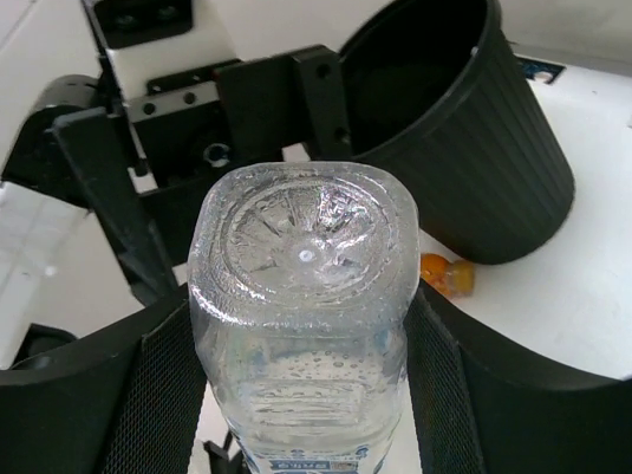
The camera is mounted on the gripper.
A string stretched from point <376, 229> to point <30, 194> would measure 255 millimeters.
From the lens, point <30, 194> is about 294 millimeters away.
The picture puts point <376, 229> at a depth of 135 millimeters.
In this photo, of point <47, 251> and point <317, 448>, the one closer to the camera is point <317, 448>.
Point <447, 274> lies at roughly 573 millimeters from the camera.
